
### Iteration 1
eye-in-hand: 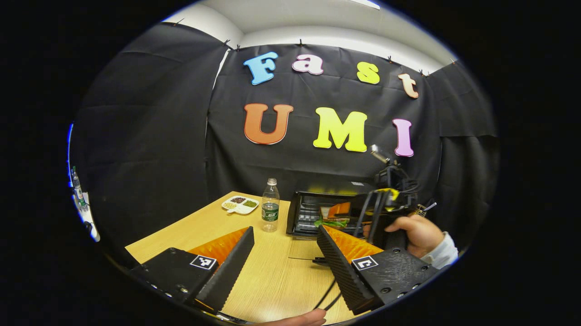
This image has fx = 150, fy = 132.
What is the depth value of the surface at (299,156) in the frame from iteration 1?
0.845 meters.

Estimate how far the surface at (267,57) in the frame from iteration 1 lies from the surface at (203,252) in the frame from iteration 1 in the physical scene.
Approximately 1.192 meters.


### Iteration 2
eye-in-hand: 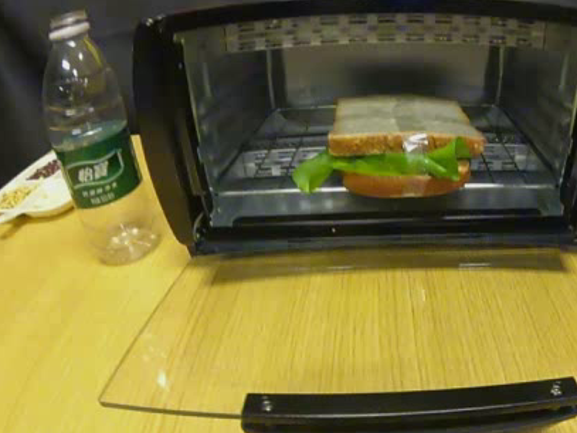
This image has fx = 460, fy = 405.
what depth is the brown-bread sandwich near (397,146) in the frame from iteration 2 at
0.272 meters, roughly.

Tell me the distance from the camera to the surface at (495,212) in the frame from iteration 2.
It's 0.275 meters away.

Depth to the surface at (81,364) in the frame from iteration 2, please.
0.259 meters or so.

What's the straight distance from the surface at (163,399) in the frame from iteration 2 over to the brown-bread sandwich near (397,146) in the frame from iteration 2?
approx 0.216 meters

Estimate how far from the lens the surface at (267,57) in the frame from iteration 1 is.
Somewhere near 0.764 meters.

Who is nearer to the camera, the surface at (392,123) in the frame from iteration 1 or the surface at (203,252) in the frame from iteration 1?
Should be the surface at (203,252) in the frame from iteration 1.

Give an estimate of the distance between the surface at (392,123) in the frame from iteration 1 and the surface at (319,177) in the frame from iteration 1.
Roughly 0.666 meters in a straight line.

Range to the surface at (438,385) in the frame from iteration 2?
Its depth is about 0.203 meters.

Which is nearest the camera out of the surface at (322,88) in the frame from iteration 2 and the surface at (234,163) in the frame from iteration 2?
The surface at (234,163) in the frame from iteration 2 is closer to the camera.

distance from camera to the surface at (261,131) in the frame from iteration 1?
Roughly 0.840 meters.

